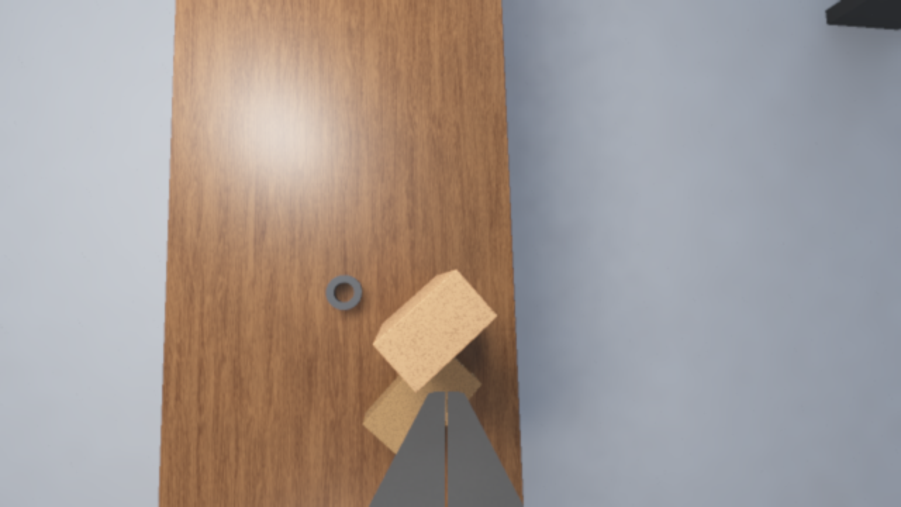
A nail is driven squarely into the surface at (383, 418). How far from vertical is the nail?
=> 0 deg
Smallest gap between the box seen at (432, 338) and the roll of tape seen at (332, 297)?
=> 5 cm
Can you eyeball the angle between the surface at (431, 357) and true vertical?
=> 90 deg
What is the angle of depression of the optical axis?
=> 81 deg
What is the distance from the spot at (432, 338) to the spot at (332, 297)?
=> 26 cm
